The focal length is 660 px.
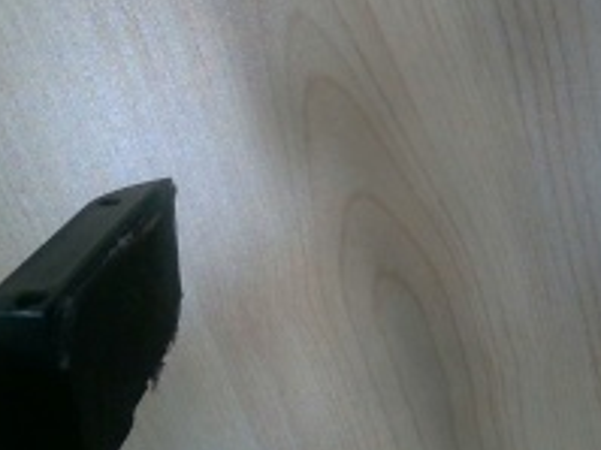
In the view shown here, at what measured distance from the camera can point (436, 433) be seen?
0.18m

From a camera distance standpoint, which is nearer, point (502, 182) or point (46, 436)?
point (46, 436)

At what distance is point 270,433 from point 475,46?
113 mm

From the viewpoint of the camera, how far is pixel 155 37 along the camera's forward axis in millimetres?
155

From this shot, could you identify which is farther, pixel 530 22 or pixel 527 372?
pixel 527 372

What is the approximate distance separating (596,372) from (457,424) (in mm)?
40

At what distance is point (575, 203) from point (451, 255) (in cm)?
3.4

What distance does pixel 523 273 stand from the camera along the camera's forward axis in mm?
166

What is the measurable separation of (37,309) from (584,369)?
149 millimetres

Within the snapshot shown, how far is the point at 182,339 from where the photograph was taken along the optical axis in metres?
0.17

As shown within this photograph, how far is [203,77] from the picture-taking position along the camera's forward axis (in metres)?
0.16

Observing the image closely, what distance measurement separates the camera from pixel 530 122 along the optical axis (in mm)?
156

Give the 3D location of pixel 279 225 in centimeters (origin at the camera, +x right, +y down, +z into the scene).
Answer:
(-0.5, 0.0, 16.5)

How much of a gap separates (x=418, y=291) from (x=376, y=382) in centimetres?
2.7

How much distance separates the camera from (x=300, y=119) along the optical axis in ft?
0.52

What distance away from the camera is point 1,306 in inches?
2.71

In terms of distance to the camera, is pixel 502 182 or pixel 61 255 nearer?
pixel 61 255

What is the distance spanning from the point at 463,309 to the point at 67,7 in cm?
12.1

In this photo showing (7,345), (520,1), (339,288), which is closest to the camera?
(7,345)

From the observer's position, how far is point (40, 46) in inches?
6.16

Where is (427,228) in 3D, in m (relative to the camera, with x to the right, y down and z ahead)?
(0.032, 0.001, 0.164)

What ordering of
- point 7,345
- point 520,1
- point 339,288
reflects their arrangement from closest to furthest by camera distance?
point 7,345, point 520,1, point 339,288

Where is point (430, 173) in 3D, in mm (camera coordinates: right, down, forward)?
(32, -13, 160)
